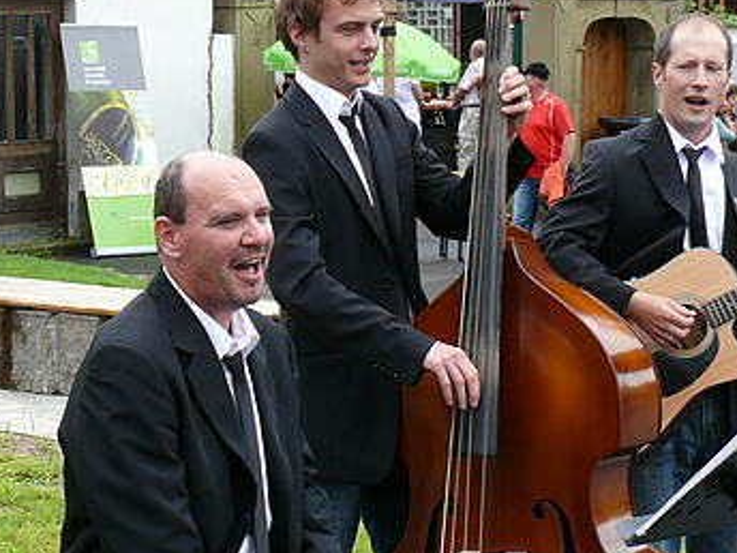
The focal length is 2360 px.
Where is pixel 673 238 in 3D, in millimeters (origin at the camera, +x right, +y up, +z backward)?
(828, 101, -6437)

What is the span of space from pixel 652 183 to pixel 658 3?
21887 mm

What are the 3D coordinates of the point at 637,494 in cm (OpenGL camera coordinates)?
(74, -60, -647)

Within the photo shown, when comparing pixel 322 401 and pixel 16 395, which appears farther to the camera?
pixel 16 395

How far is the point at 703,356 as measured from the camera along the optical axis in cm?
617

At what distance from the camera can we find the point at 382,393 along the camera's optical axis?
19.2ft

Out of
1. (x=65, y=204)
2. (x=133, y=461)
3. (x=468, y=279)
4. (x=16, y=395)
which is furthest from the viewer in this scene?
(x=65, y=204)

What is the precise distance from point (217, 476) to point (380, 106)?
1680mm

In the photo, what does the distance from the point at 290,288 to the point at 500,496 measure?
76cm

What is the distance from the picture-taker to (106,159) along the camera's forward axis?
23.3 m

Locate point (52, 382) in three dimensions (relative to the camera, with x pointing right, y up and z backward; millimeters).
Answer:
(-1720, -576, -12791)

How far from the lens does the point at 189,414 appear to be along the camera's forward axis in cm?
471

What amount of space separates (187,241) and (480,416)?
1093 mm

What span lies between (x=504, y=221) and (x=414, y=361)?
1.29ft

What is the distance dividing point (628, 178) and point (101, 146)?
1728 cm

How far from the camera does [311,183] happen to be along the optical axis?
6.00 metres

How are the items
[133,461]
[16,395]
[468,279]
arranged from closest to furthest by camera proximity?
[133,461] → [468,279] → [16,395]

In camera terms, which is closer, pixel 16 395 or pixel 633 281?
pixel 633 281

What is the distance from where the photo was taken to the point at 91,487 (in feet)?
15.2

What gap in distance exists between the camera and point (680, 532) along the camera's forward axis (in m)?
4.67

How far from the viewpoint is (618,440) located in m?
5.47

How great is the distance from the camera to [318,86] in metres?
6.00
